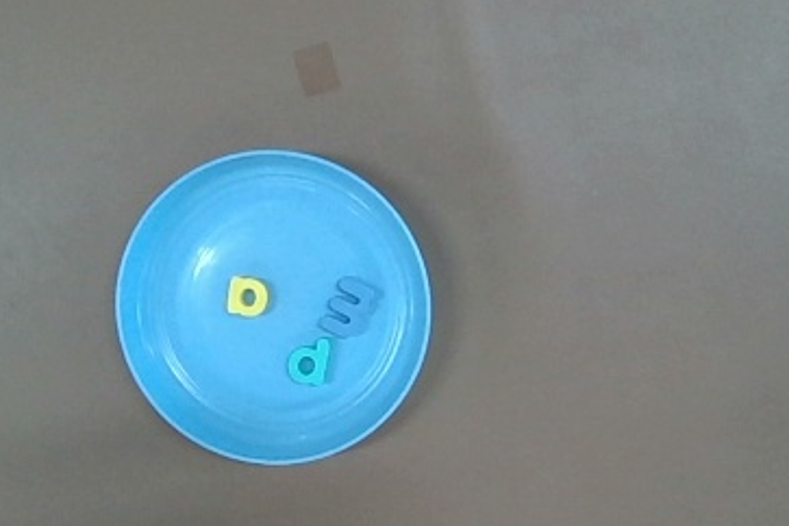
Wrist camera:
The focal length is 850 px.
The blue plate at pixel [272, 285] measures 19.8 centimeters across.
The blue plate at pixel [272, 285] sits 54.5 centimeters from the camera.
